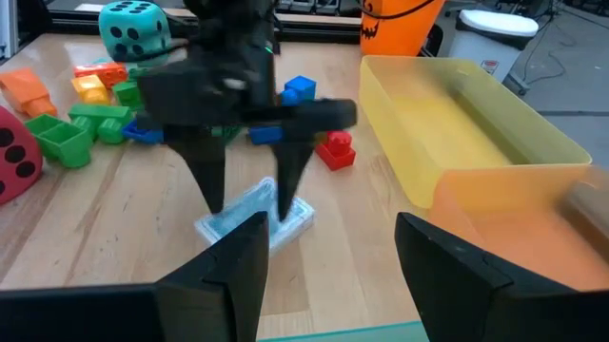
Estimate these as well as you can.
In camera coordinates, pixel (290, 198) has a depth of 25 centimeters.
The camera sees pixel (79, 196) at a depth of 30 centimeters.
Relative to the camera, pixel (312, 237) sits at a depth of 30 centimeters.
Pixel (161, 207) sits 30 centimeters from the camera.
The actual distance between pixel (113, 155) and pixel (312, 237) is close to 24 centimeters.
